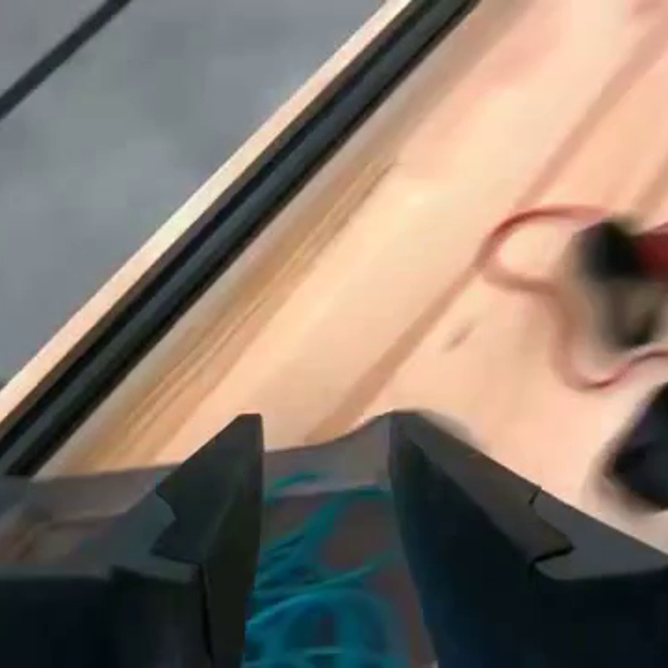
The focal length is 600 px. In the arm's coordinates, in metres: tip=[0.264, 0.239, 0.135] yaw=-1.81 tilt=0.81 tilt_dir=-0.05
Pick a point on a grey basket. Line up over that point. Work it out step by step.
Grey basket: pixel (312, 557)
Where the gripper would land: (377, 538)
Gap right in the image: about -0.025 m
Gap up in the image: about -0.007 m
Image right, in the arm's axes = (cos(yaw), sin(yaw)) = (cos(-1.81), sin(-1.81)) = (-0.237, -0.972)
Image up, in the arm's axes = (-sin(yaw), cos(yaw)) = (0.972, -0.237)
Move = gap right * image right + gap up * image up = -0.025 * (-0.237, -0.972) + (-0.007) * (0.972, -0.237) = (-0.001, 0.026) m
Target = tip + move = (0.264, 0.239) + (-0.001, 0.026) = (0.263, 0.265) m
Length of the move = sqrt((-0.001)^2 + 0.026^2) = 0.026 m
Lined up before the move (within 0.02 m)? 0.026 >= 0.02, so no
